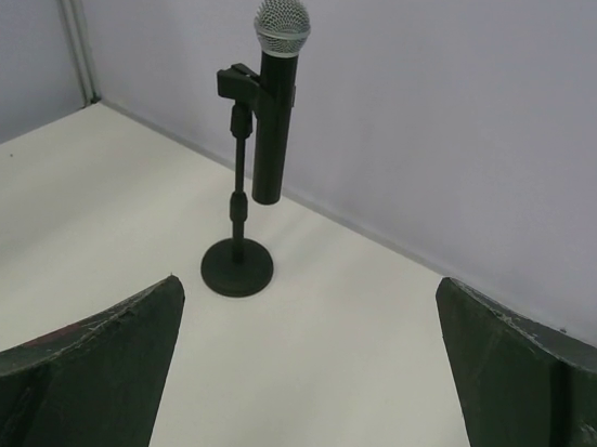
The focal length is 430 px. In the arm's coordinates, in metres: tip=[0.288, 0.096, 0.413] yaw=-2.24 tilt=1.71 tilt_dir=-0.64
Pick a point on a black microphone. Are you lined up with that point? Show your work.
Black microphone: at (276, 97)
Going straight down, the gripper lands: below the picture
Offset right in the picture: about -0.028 m
Offset up in the picture: about 0.304 m
Picture right, in the arm's axes = (cos(yaw), sin(yaw)) = (cos(-2.24), sin(-2.24)) = (-0.620, -0.784)
Picture up, in the arm's axes = (-sin(yaw), cos(yaw)) = (0.784, -0.620)
Move = offset right * picture right + offset up * picture up = -0.028 * (-0.620, -0.784) + 0.304 * (0.784, -0.620) = (0.256, -0.167) m
Target = tip + move = (0.288, 0.096) + (0.256, -0.167) = (0.544, -0.071) m
Distance to move = sqrt(0.256^2 + (-0.167)^2) = 0.306 m
Lined up (within 0.02 m)? 0.306 >= 0.02, so no
